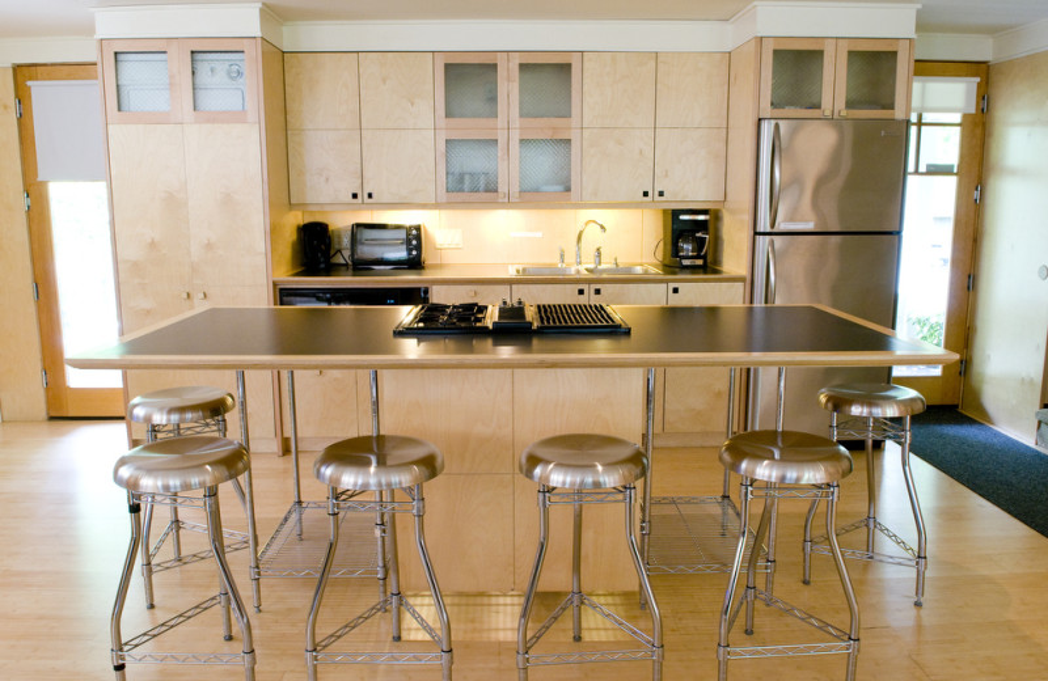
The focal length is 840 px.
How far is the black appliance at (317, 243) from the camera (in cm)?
505.5
